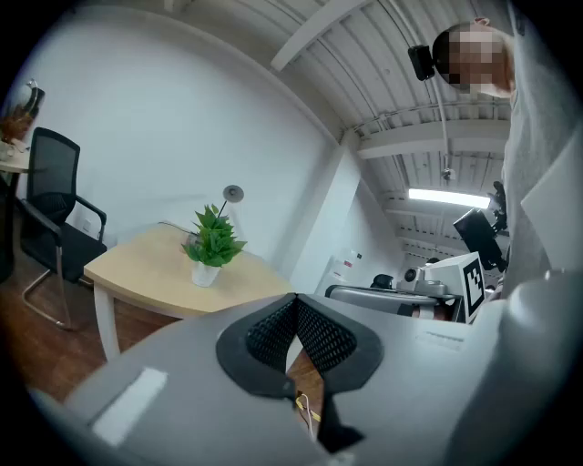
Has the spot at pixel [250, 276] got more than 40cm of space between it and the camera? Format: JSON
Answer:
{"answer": true}
